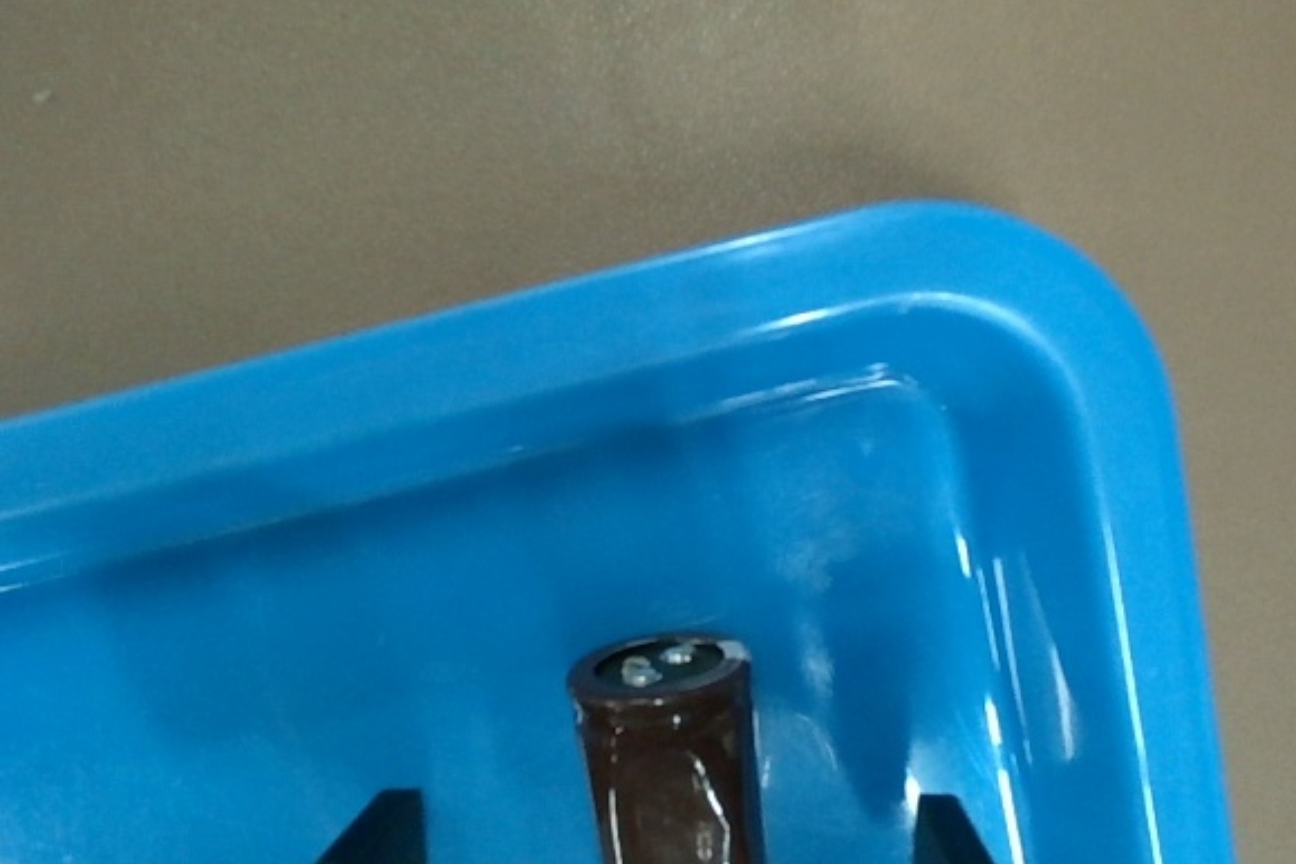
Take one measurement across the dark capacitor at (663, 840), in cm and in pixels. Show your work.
Real size: about 2.6 cm
Edges: (600, 847), (762, 831)
Size in the image = sqrt((762 - 600)^2 + (847 - 831)^2) = 163 px
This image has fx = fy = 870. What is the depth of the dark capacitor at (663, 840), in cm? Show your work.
Distance from the camera = focal length * real size / size in the image = 870 * 2.6 / 163 = 13.9 cm
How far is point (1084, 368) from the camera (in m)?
0.12
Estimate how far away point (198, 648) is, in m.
0.15
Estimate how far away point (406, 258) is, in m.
0.14
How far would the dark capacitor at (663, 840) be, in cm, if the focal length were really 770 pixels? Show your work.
Distance from the camera = focal length * real size / size in the image = 770 * 2.6 / 163 = 12.3 cm
